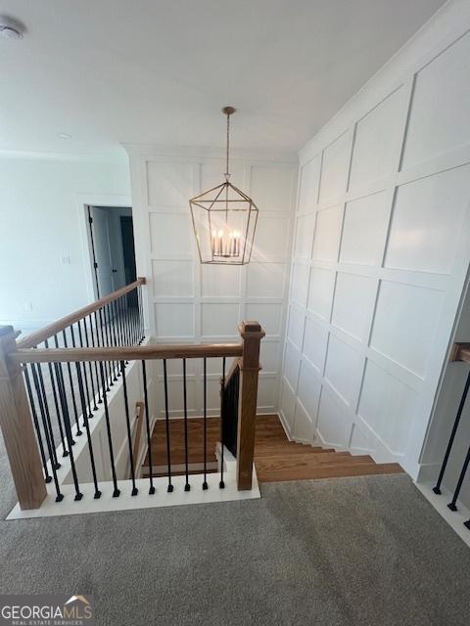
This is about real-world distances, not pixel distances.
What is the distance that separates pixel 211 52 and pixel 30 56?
1.11m

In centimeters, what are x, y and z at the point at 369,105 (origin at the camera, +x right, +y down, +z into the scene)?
(95, -147, 179)

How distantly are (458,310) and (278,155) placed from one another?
110 inches

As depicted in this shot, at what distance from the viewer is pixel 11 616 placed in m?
0.85

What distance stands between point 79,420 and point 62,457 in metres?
0.41

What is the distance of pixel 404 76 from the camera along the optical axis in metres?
1.48

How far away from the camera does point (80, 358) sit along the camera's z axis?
107cm

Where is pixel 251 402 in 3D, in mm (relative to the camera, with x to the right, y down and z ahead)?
(77, 427, 1212)

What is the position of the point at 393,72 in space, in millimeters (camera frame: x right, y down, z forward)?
(969, -1474, 1558)

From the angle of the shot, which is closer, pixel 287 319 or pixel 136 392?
pixel 136 392

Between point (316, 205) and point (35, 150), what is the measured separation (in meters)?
3.67

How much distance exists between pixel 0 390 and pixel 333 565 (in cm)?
152

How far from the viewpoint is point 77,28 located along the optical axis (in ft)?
4.42

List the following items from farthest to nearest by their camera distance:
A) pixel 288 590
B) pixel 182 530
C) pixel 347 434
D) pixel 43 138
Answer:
pixel 43 138 → pixel 347 434 → pixel 182 530 → pixel 288 590

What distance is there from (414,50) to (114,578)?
2.87 meters

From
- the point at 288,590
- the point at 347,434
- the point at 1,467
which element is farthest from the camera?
the point at 347,434

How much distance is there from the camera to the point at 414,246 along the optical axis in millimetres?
1438

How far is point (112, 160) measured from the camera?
3.63 m

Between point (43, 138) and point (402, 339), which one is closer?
point (402, 339)

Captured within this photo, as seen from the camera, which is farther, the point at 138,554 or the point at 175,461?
the point at 175,461

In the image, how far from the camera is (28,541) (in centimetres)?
107

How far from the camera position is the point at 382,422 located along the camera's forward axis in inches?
67.1

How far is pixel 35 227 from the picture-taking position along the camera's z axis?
3797 mm
